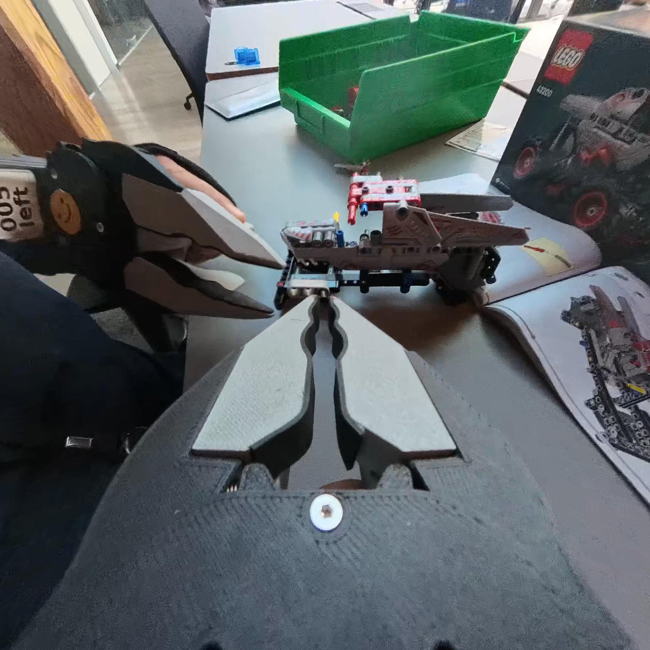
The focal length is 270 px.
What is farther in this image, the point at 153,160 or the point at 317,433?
the point at 317,433

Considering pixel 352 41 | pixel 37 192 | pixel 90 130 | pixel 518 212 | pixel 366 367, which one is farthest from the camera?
pixel 90 130

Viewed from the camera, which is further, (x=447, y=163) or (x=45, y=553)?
(x=447, y=163)

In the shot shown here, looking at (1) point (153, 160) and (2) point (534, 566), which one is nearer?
(2) point (534, 566)

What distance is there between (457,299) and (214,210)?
0.20 metres

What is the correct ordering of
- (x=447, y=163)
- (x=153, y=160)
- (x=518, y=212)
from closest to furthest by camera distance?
(x=153, y=160) → (x=518, y=212) → (x=447, y=163)

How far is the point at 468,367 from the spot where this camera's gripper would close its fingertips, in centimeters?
13.0

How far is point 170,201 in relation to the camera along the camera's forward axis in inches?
5.65

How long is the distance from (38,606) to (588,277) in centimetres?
43.4

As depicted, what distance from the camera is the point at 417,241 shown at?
0.18 m

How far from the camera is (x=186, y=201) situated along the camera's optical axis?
0.14 metres

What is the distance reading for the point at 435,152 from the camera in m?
0.40

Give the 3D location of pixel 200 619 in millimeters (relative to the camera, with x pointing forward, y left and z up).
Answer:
(38, 17, -41)

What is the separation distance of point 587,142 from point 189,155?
2608 mm

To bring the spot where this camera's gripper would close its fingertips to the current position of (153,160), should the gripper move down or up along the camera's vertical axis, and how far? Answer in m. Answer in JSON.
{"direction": "up", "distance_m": 0.073}

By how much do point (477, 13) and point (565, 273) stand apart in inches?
66.35

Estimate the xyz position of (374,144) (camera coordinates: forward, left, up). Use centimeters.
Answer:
(37.5, -6.9, 24.9)

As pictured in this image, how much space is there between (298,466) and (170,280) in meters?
0.14

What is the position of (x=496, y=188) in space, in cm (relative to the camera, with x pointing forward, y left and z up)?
(33.1, -20.8, 16.6)

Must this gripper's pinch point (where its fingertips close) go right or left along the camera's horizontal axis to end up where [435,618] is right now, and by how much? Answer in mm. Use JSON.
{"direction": "right", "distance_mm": 16}

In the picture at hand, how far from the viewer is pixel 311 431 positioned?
79mm

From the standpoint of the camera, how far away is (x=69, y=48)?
9.648 ft

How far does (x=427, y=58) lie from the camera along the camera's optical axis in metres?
0.32

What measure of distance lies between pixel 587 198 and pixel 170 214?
33.7 centimetres

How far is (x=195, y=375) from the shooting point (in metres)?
0.21

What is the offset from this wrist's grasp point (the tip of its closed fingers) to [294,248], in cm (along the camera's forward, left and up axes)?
(4.6, 2.2, 4.2)

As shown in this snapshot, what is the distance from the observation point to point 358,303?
0.810ft
